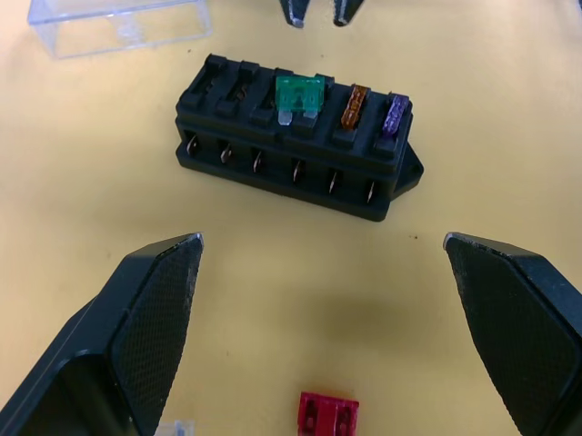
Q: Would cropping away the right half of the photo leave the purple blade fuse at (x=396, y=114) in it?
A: no
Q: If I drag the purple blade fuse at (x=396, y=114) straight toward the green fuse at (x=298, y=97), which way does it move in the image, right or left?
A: left
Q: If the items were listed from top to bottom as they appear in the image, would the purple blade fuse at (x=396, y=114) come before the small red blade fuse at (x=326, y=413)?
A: yes
